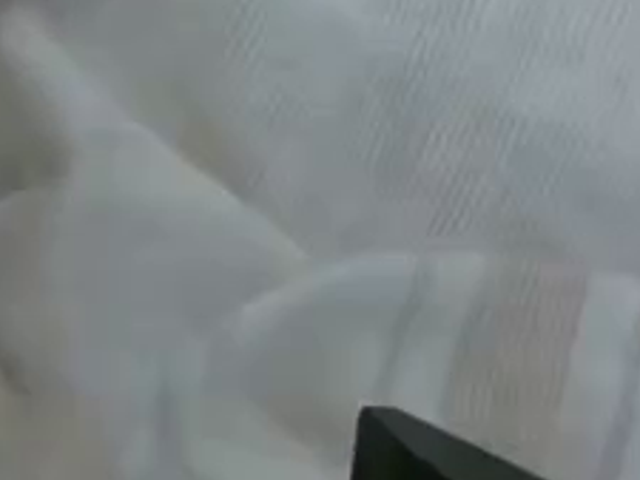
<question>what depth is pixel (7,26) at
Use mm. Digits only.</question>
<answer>175</answer>
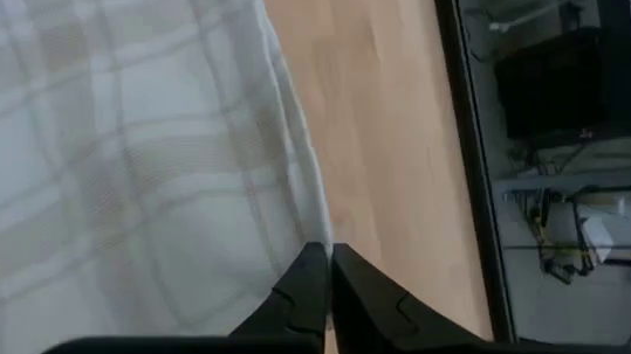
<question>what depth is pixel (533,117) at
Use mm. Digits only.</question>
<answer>2171</answer>
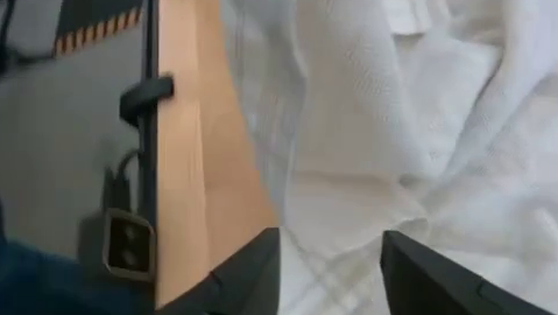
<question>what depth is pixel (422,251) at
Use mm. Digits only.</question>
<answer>87</answer>
